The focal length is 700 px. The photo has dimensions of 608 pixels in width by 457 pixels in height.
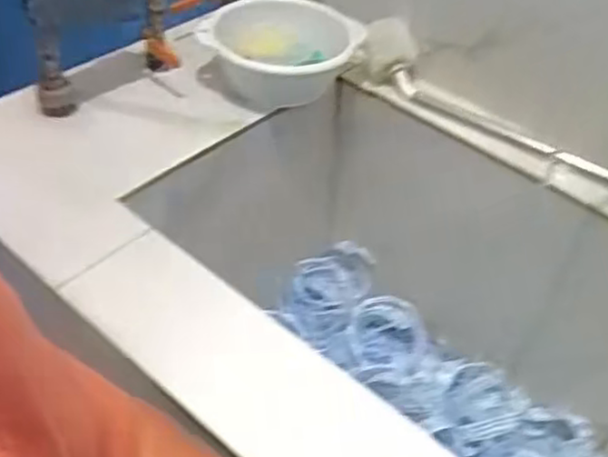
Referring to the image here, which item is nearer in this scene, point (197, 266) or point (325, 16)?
point (197, 266)

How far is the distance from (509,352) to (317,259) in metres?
0.35

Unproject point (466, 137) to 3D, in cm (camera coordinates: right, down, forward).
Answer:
(23.6, -13.1, 102.1)

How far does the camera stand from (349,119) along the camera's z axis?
108.8 cm

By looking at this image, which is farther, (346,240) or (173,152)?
(346,240)

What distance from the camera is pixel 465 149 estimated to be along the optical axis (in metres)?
1.03

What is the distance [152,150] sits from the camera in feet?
2.93

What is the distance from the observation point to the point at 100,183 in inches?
33.04

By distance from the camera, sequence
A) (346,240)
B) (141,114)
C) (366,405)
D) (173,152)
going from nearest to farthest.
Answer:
(366,405)
(173,152)
(141,114)
(346,240)

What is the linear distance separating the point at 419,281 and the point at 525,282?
0.18 m

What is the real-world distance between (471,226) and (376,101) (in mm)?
247

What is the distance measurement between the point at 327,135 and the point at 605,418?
59.3 centimetres

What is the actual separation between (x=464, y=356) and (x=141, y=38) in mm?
710

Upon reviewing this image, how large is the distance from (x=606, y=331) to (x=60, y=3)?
0.88 meters

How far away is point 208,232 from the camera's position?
0.96m

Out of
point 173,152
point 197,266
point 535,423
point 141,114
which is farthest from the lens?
point 535,423

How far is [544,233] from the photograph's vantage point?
1.04 meters

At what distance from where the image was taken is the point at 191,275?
0.74 m

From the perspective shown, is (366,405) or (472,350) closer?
(366,405)

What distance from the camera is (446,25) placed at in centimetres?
102.2

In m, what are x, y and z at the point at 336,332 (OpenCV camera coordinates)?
(0.054, 0.174, 1.172)

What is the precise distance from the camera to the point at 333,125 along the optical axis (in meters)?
1.11

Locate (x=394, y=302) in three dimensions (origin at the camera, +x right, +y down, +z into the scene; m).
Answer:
(0.152, 0.124, 1.187)
